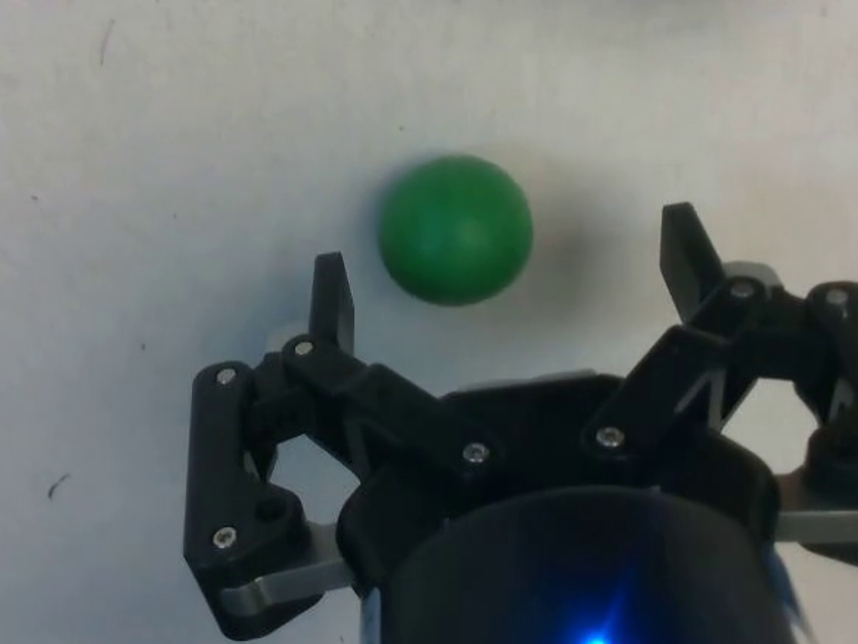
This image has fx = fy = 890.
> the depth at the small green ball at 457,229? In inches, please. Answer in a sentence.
Looking through the camera, the small green ball at 457,229 is about 9.4 in away.
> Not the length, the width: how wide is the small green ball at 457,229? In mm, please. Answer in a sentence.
Edge to edge, the small green ball at 457,229 spans 42 mm.
